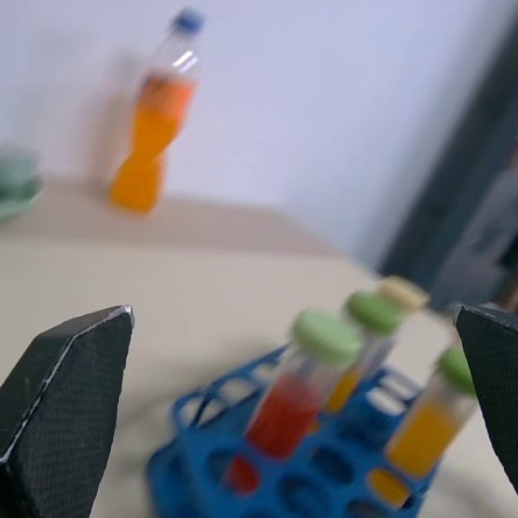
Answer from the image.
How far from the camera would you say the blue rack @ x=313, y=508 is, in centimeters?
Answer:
about 22.0 cm
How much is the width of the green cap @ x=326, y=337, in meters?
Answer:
about 0.034 m
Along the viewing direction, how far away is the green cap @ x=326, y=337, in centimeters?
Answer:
about 21.3 cm
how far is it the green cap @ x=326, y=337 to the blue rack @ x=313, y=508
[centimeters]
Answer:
about 8.4 cm
